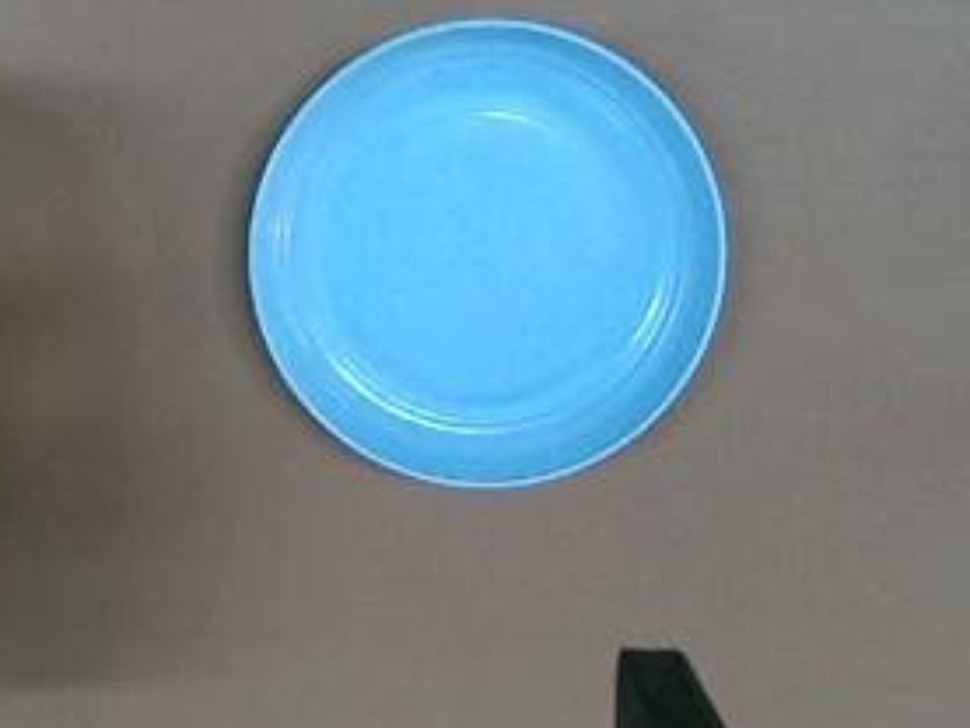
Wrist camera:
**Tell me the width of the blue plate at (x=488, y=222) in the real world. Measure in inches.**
roughly 7.9 inches

